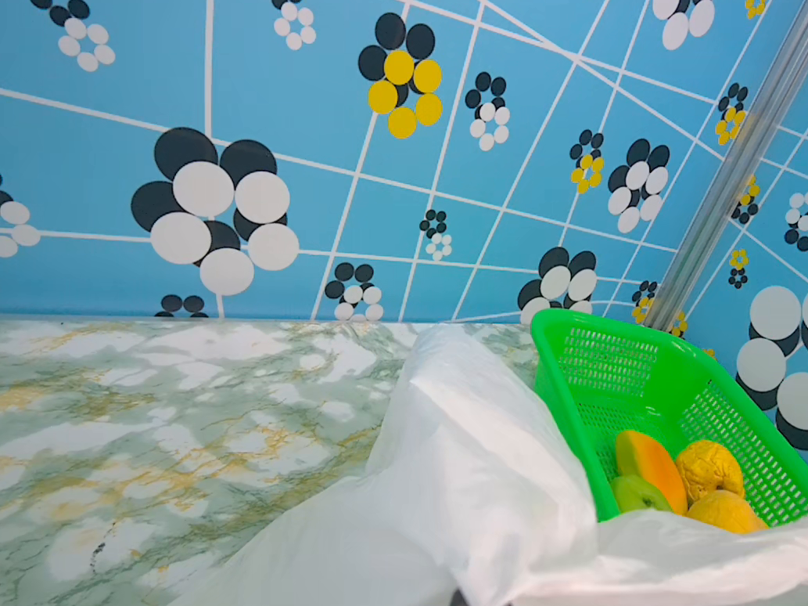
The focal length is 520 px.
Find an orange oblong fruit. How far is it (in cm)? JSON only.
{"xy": [644, 459], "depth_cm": 54.0}
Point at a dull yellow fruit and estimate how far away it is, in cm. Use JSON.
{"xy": [707, 467], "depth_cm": 53.7}
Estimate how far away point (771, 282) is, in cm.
81.2
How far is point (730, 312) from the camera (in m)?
0.866
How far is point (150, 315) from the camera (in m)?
0.577
